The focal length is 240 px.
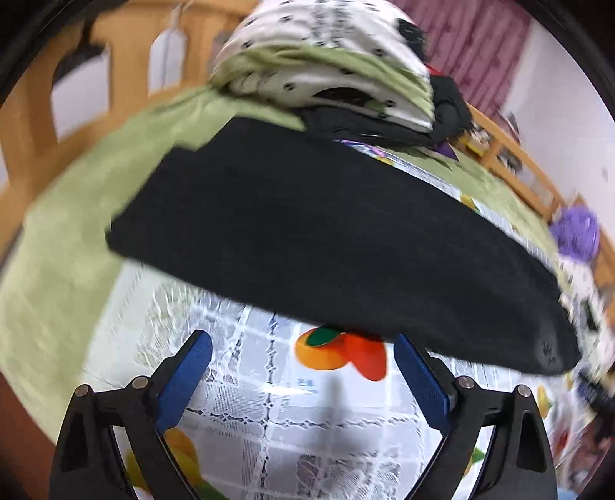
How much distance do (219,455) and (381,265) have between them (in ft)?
0.719

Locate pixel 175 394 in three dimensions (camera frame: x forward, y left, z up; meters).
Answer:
(0.070, 0.048, -0.048)

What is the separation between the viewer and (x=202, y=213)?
0.210 metres

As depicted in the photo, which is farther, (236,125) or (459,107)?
(459,107)

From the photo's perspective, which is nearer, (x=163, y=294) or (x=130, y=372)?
(x=130, y=372)

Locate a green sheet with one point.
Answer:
(77, 192)

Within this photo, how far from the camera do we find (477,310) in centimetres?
23.5

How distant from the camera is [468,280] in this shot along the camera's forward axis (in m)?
0.256

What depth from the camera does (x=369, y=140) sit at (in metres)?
0.490

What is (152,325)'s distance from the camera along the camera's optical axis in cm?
15.0

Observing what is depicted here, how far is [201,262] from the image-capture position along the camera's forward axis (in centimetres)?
18.8

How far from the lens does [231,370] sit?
149 millimetres

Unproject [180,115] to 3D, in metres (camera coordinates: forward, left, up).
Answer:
(0.385, 0.268, 0.330)

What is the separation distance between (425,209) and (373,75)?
0.346 meters

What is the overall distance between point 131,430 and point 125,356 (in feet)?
0.391

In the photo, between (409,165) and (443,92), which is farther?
(443,92)

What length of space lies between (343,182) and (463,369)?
0.291m

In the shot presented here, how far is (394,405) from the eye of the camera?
0.159 m

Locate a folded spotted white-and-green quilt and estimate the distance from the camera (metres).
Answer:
(327,65), 0.396 metres

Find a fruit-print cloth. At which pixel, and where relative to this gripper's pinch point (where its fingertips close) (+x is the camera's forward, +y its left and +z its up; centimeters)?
(269, 404), offset (1.1, 2.3, -5.9)
